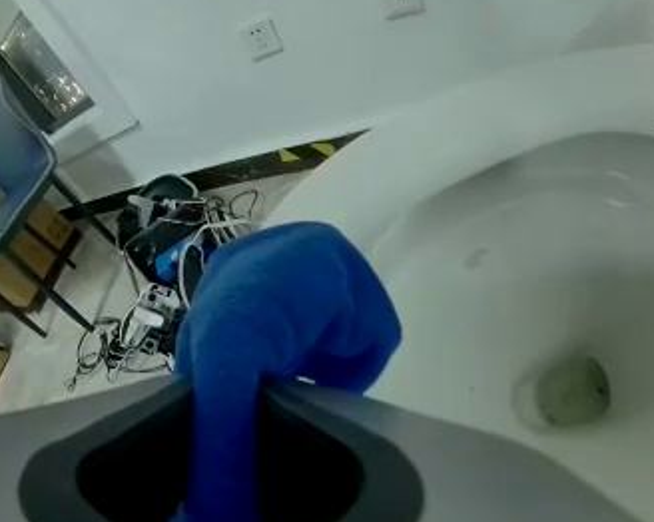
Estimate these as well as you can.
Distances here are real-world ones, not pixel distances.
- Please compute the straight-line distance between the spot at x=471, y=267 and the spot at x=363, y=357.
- Around 18.1 cm.
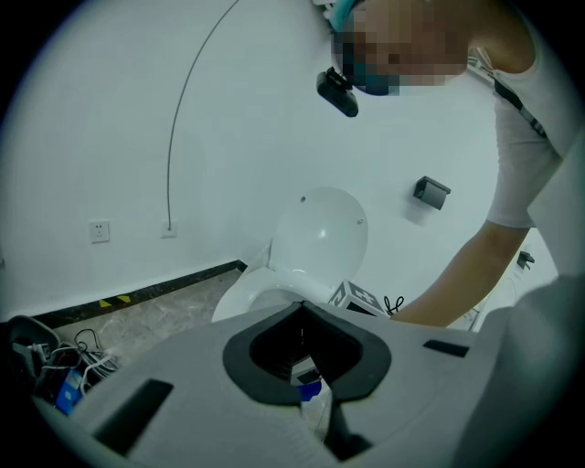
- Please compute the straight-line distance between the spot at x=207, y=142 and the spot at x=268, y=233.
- Around 70.5 cm.
